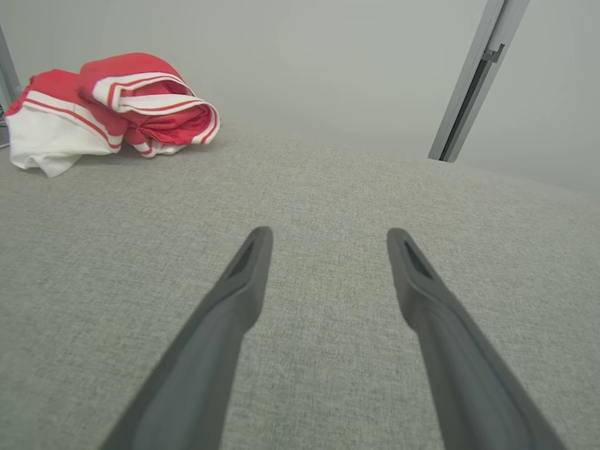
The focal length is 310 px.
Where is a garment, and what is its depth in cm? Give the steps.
Location: (128, 100)
Edge pixels: (9, 131), (193, 95)
Apparent size = √((193 − 9)² + (131 − 95)²) = 187 px
True size ≈ 17.3 cm
Distance = focal length × true size / apparent size = 310 × 17.3 / 187 = 28.7 cm
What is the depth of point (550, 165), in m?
0.737
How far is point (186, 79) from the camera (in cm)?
66.3
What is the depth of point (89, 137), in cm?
27.6
